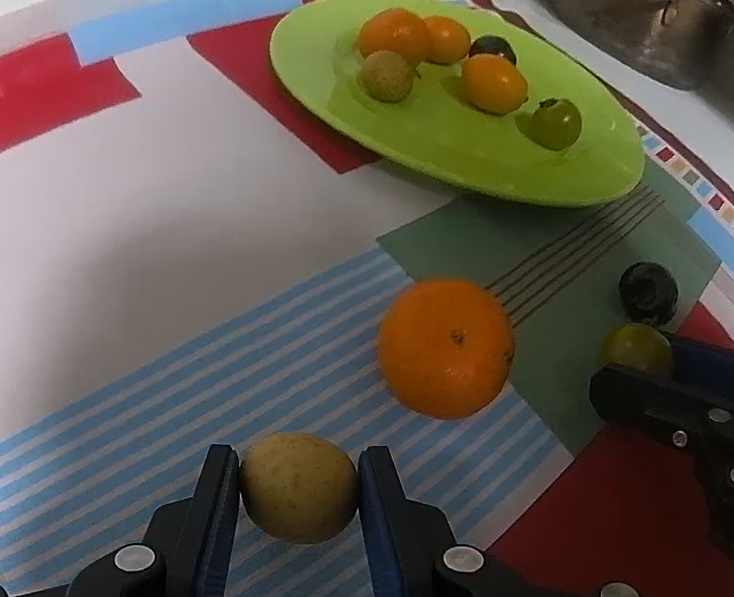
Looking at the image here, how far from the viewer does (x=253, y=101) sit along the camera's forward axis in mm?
246

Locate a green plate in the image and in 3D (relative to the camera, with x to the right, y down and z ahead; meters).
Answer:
(475, 158), at (0.052, -0.066, 0.239)

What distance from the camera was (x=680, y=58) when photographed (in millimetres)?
390

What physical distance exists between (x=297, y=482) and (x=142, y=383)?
0.230 feet

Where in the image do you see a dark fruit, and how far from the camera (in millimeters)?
(649,290), 194 millimeters

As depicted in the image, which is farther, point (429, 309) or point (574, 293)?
point (574, 293)

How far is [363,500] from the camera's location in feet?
0.351

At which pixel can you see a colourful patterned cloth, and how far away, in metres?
[5,278], 0.157 metres

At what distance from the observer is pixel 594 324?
0.658 feet

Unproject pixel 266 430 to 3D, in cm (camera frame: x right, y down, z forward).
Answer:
(-2.9, 3.8, 14.7)

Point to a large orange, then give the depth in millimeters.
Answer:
(445, 347), 140 millimeters

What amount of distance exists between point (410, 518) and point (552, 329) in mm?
126

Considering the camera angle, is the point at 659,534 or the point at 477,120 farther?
the point at 477,120

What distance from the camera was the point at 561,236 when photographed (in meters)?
0.229

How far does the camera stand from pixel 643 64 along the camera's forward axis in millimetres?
405

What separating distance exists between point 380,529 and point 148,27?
296mm

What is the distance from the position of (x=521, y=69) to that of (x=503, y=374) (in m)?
0.251

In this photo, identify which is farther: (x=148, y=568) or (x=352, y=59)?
(x=352, y=59)

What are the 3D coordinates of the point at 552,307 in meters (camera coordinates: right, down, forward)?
(0.074, 0.003, 0.200)

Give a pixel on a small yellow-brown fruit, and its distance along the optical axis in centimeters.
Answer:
[299, 488], 10.3 centimeters

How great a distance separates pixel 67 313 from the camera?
0.509ft

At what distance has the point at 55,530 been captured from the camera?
114 mm
